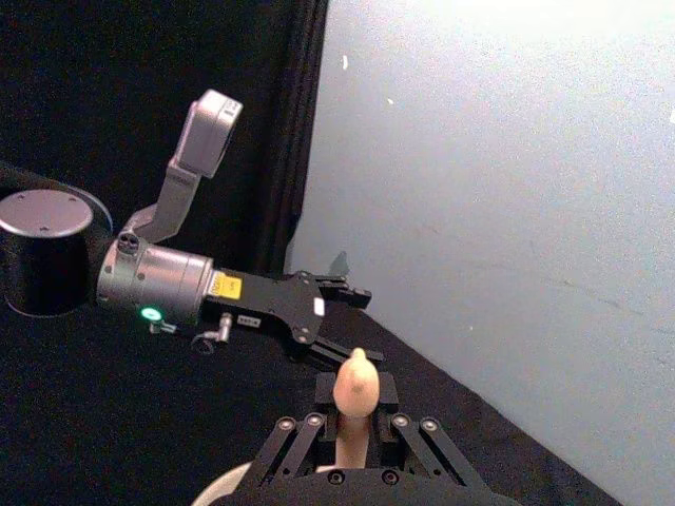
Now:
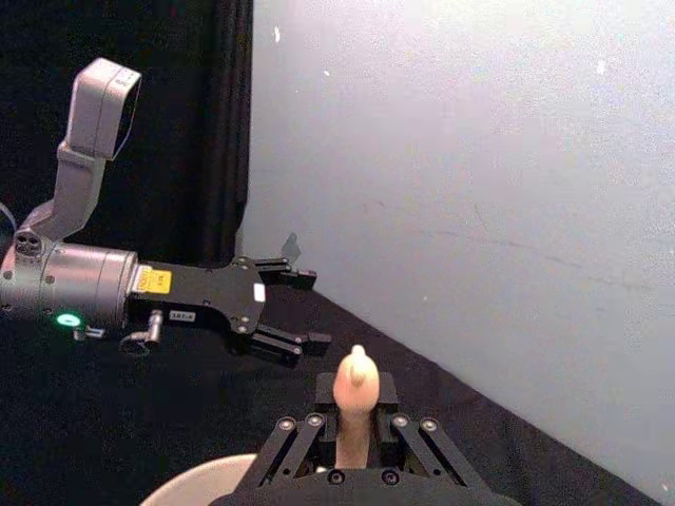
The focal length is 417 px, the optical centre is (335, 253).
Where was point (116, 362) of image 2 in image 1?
[176, 356]
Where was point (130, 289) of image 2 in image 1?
[206, 291]
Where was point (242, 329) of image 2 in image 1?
[302, 339]
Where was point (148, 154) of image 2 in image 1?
hidden
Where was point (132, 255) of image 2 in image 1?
[210, 261]
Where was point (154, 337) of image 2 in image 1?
[224, 338]
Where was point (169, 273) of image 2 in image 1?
[239, 280]
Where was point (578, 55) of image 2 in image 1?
[647, 103]
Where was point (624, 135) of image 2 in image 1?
out of view
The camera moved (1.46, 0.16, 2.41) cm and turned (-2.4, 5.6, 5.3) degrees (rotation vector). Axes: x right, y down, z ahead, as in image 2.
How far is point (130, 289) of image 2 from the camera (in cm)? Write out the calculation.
In image 1: (206, 291)
Lens distortion: small
Without the rotation = (206, 291) rotated by (2.4, -5.6, -5.3) degrees = (164, 289)
Parallax in x = 164 - 130 = 34 px
Pixels from centre = 164 - 335 = -171 px
Depth = (focal length * move right - pixels from centre * move ahead) / parallax = (417 * 1.46 - (-171) * 2.41) / 34 = (608.82 - (-412.11)) / 34 = 1020.93 / 34 = 30.0 cm
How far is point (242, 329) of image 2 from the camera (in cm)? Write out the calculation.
In image 1: (302, 339)
Lens distortion: small
Without the rotation = (302, 339) rotated by (2.4, -5.6, -5.3) degrees = (268, 326)
Parallax in x = 268 - 242 = 26 px
Pixels from centre = 268 - 335 = -67 px
Depth = (focal length * move right - pixels from centre * move ahead) / parallax = (417 * 1.46 - (-67) * 2.41) / 26 = (608.82 - (-161.47)) / 26 = 770.29 / 26 = 29.6 cm
